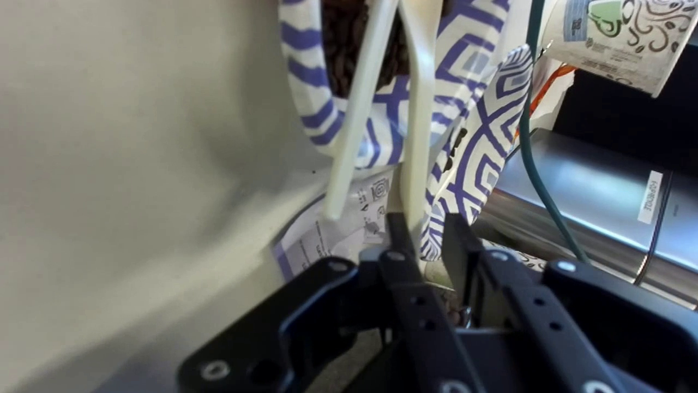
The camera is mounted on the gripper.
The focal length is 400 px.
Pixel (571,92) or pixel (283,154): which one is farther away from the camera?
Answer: Pixel (571,92) is deeper.
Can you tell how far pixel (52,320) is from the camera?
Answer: I'd estimate 11.2 cm.
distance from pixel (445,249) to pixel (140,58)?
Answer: 12.8 cm or so.
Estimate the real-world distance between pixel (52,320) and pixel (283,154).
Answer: roughly 9.0 cm
